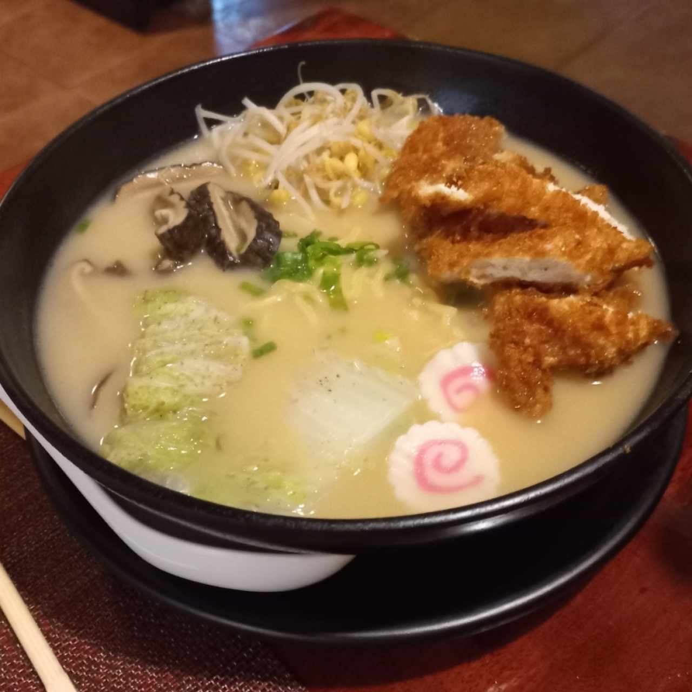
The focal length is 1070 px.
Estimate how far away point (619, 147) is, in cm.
39.2
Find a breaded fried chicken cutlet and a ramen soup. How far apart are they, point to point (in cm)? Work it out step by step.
Breaded fried chicken cutlet: at (523, 254), depth ≈ 33.5 cm
Ramen soup: at (303, 338), depth ≈ 35.0 cm
Gap across the image ≈ 7.4 cm
Depth gap = 35.0 − 33.5 = 1.5 cm
Distance = √(gap across the image² + depth gap²) = √(7.4² + 1.5²) = 7.6 cm
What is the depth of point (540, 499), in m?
0.269
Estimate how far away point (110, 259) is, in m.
0.381
